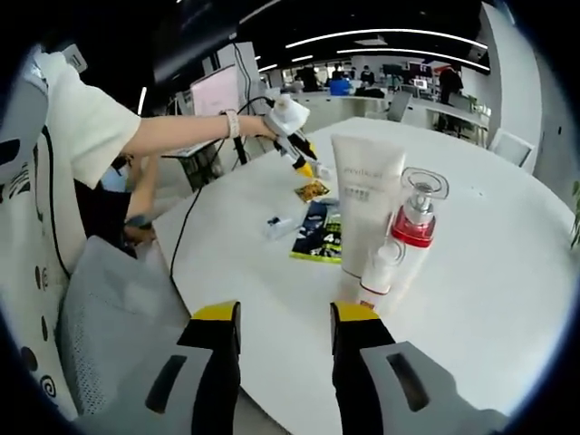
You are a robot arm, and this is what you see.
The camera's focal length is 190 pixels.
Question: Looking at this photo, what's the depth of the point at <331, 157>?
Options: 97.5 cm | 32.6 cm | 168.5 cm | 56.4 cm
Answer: 56.4 cm

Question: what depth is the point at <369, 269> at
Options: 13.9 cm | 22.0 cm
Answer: 13.9 cm

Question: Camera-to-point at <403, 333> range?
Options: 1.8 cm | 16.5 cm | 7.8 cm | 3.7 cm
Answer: 16.5 cm

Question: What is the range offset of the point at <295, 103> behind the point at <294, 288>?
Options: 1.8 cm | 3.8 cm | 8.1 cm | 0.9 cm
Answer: 8.1 cm

